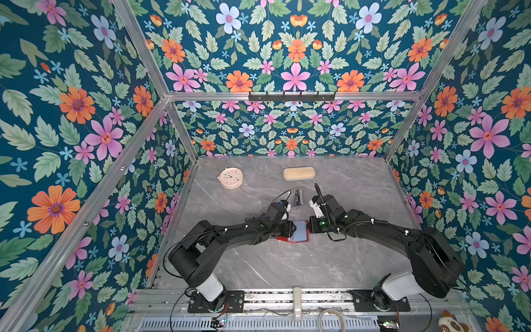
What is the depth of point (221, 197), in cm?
106.1
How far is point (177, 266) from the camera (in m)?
0.463
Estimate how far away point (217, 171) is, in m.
1.179
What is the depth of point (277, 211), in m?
0.719
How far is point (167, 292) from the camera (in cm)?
79.4
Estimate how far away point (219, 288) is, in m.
0.636
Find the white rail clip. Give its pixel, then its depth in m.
(297, 303), 0.717 m
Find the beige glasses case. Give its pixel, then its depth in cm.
(295, 173), 110.6 cm
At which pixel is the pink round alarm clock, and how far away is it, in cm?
(231, 178), 110.6 cm
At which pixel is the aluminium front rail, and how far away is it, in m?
(314, 299), 0.772 m
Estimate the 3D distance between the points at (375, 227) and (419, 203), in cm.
61.6
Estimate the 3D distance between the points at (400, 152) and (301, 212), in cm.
67.7
